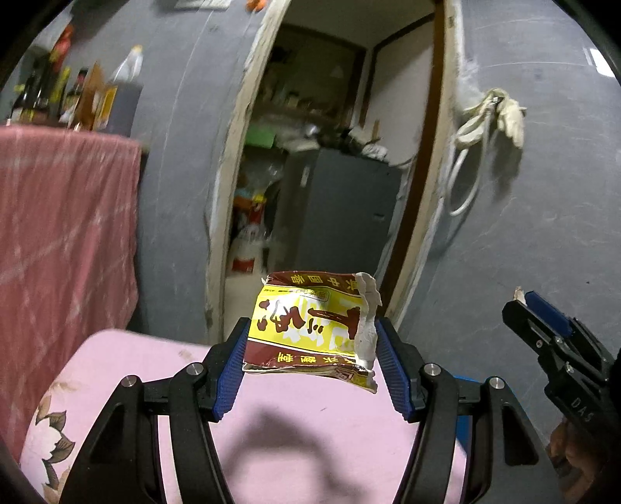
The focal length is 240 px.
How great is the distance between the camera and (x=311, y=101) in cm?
165.4

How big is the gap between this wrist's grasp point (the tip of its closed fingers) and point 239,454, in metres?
0.150

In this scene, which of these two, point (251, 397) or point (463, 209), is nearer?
point (251, 397)

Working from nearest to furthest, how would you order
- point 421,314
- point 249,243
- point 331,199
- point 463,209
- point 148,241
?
1. point 148,241
2. point 463,209
3. point 421,314
4. point 331,199
5. point 249,243

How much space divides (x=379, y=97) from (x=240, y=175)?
1.196 meters

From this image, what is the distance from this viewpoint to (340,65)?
1.555 m

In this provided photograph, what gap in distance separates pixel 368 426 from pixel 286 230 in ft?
3.737

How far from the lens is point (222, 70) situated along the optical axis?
1.443 ft

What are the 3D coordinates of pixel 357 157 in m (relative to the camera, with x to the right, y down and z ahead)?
(0.215, -0.488, 1.028)

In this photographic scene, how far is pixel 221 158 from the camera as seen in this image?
545mm

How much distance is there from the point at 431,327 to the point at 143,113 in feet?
4.087

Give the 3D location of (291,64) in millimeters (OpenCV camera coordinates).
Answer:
(-163, -1626, 1463)

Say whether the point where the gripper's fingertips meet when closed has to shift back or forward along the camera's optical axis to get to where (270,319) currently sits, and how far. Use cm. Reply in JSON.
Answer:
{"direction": "back", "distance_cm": 2.6}

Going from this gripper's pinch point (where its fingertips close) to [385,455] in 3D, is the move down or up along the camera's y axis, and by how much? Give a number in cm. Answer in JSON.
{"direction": "down", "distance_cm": 15.8}

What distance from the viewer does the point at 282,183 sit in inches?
55.51

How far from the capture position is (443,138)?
0.706 meters

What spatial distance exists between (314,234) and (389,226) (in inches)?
17.22

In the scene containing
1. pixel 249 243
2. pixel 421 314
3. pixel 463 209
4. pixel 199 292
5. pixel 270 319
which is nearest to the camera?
pixel 270 319

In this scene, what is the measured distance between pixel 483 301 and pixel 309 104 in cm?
184.8

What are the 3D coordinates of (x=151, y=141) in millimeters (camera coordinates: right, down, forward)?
(-413, -309, 452)

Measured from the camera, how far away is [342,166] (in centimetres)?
101.8

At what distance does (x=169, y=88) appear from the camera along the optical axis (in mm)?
411

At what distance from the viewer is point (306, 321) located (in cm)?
10.7

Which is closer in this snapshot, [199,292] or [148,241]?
[148,241]

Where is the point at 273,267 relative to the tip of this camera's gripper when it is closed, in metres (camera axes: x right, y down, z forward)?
(-0.236, 0.004, 1.344)

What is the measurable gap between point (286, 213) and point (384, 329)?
123.7 centimetres

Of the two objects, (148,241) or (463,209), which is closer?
(148,241)
